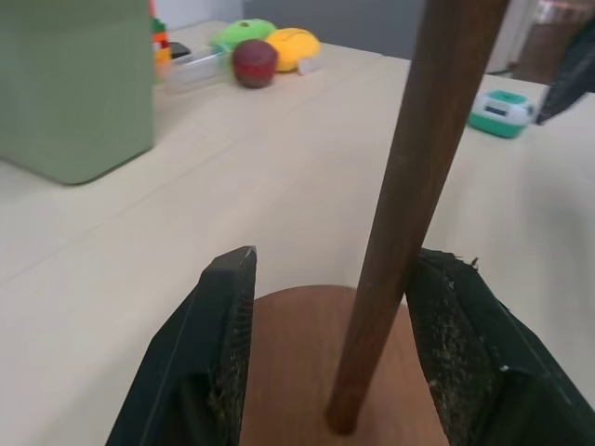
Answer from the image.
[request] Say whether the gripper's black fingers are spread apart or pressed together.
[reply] The black fingers are spread apart, with a gap between them.
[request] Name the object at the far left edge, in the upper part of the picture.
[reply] It is a green box or bin with a rounded corner, only partly in view.
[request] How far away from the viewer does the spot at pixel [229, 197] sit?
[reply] 10.8 inches
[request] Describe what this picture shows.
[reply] A gripper with two black fingers is over a pale tabletop by a brown stick and a round brown surface, with a green box and several small colorful items farther back.
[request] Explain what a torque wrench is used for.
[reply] A torque wrench is used to tighten bolts or nuts to a specific torque.
